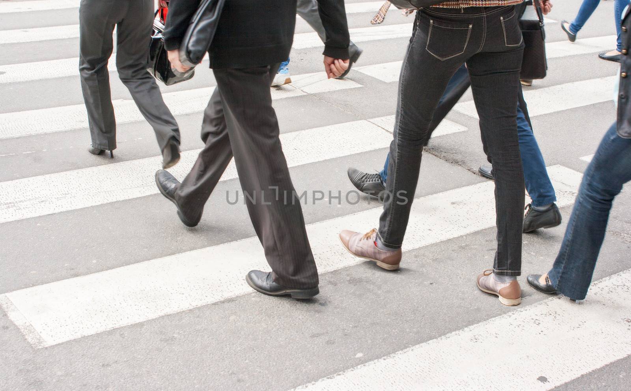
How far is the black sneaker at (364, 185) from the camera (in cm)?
428.1
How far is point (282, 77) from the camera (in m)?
6.418
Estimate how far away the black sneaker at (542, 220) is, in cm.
379.5
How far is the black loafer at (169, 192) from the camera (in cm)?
388.3
